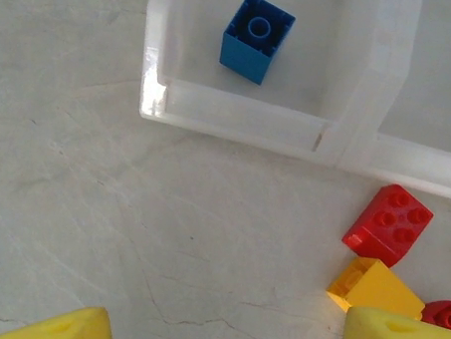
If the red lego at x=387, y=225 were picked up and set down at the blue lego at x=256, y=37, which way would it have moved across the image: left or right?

left

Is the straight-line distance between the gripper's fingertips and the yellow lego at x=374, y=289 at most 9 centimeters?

no

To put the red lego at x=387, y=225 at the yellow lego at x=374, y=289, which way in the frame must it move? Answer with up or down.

down

